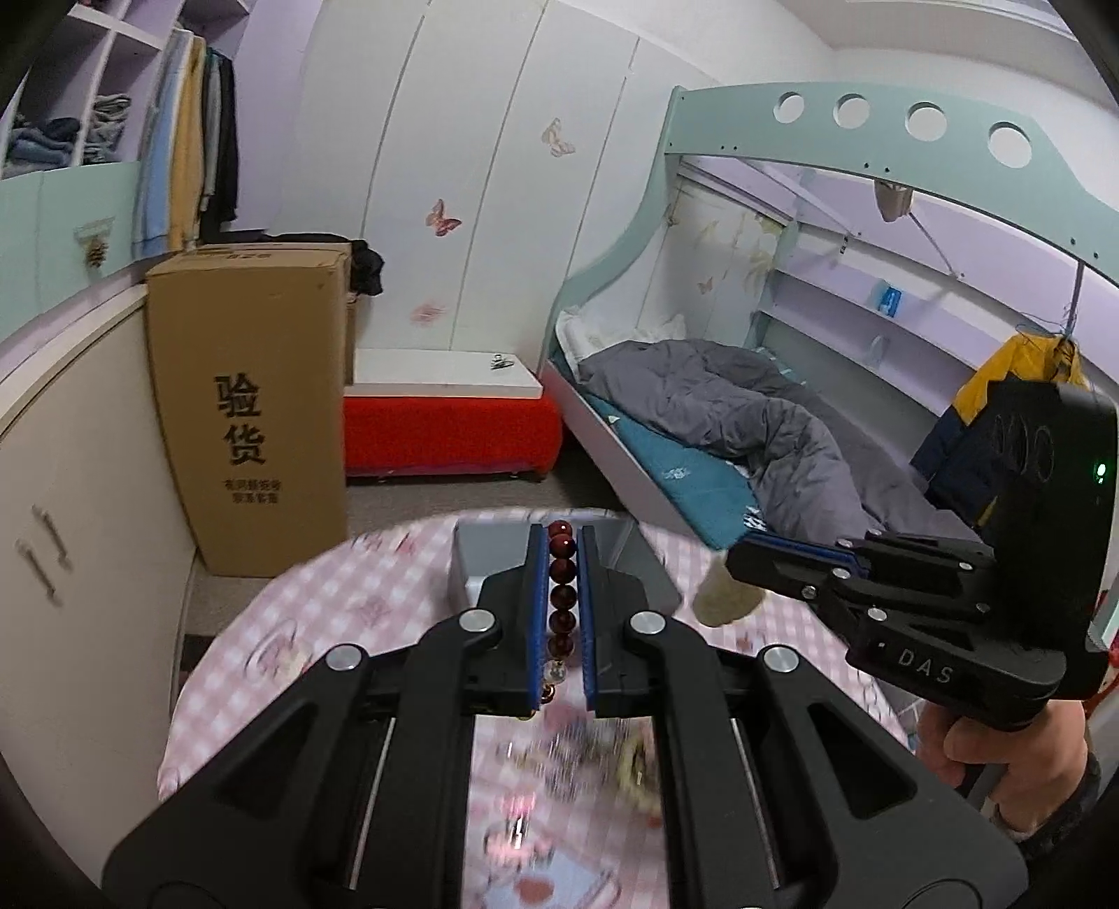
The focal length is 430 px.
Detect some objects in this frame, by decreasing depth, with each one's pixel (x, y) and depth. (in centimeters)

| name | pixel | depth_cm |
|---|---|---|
| white pillow | [580, 334] | 161.4 |
| small blue box | [889, 303] | 139.4 |
| red upholstered bench | [385, 436] | 128.6 |
| grey blanket | [817, 477] | 89.9 |
| large brown cardboard box | [245, 343] | 66.2 |
| grey plastic box | [481, 550] | 30.7 |

